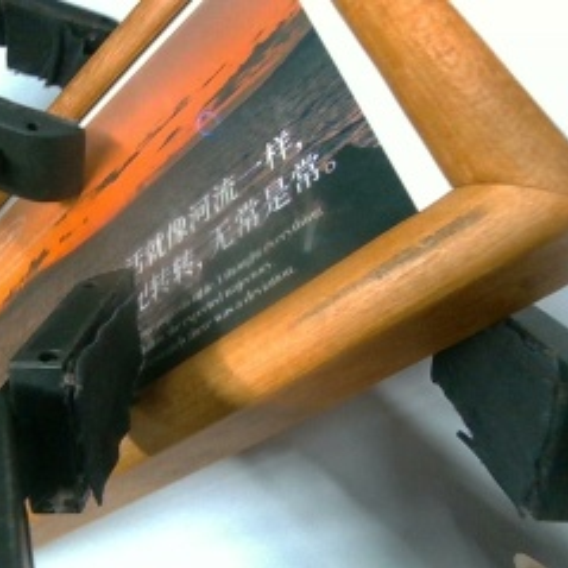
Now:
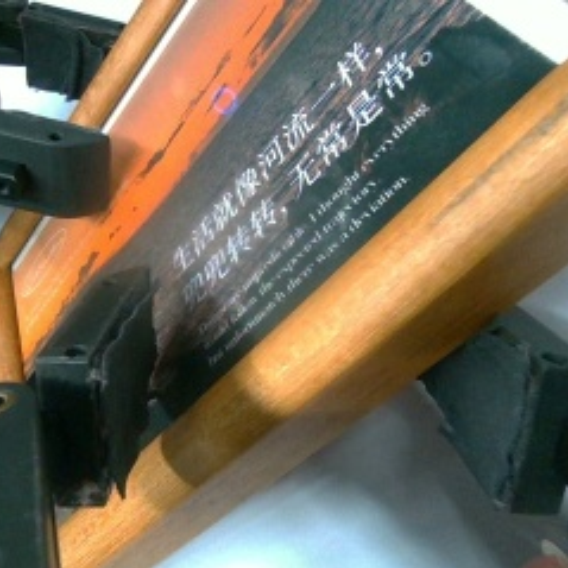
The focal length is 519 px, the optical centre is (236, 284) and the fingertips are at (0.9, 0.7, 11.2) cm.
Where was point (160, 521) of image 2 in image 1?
[117, 482]
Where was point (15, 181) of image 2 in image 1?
out of view
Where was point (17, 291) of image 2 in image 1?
out of view
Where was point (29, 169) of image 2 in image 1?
[6, 155]
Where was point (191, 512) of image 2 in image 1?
[147, 474]
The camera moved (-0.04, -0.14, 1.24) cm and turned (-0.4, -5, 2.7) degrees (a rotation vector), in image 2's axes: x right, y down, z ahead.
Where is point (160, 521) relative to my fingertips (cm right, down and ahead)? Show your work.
Match in image 1: (117, 482)
Lens distortion: small
With the camera's turn undone = (117, 482) rotated by (0.4, 5, -2.7) degrees = (173, 479)
Parallax in y = 479 − 521 = -42 px
Pixels from centre = 479 − 284 = 195 px
Depth = (focal length × move down − pixels from centre × move ahead) / parallax = (519 × (-0.14) − 195 × 1.24) / (-42) = (-72.66 − 241.8) / (-42) = -314.46 / (-42) = 7.5 cm
Right of the camera = (x − centre x) × depth / focal length = (160 − 236) × 7.5 / 519 = -1.1 cm
Down from the camera = (y − centre y) × depth / focal length = (521 − 284) × 7.5 / 519 = 3.4 cm
Offset = (right, down, depth) − fingertips = (-1.1, 3.4, 7.5) − (0.9, 0.7, 11.2) = (-2.0, 2.7, -3.7) cm
Between the fingers? maybe
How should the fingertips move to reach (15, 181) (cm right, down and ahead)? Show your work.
Match in image 1: out of view, so can't triangulate
Depth ≈ 11.1 cm
Right of the camera = (x − centre x) × depth / focal length = (15 − 236) × 11.1 / 519 = -4.7 cm
Down from the camera = (y − centre y) × depth / focal length = (181 − 284) × 11.1 / 519 = -2.2 cm
Offset = (right, down, depth) − fingertips = (-4.7, -2.2, 11.1) − (0.9, 0.7, 11.2) = (-5.6, -2.9, -0.1) cm
Between the fingers? no
